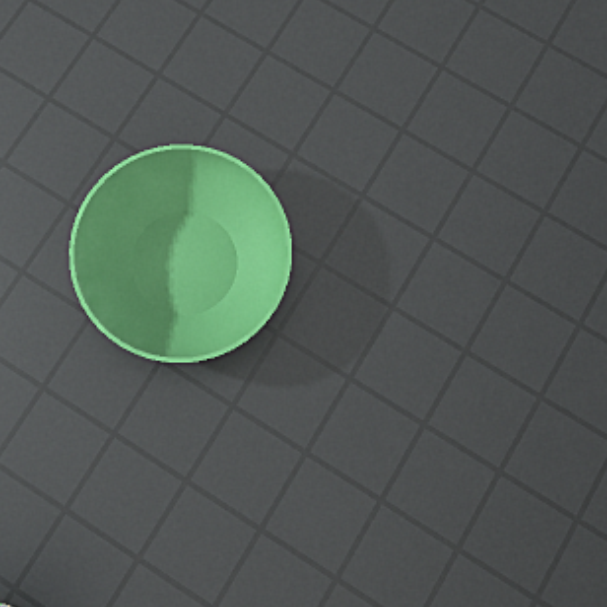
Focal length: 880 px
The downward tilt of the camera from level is 81°.
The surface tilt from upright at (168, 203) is 61°.
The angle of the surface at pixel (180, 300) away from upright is 90°.
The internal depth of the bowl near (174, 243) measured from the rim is 4 cm.
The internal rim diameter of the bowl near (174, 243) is 13 cm.
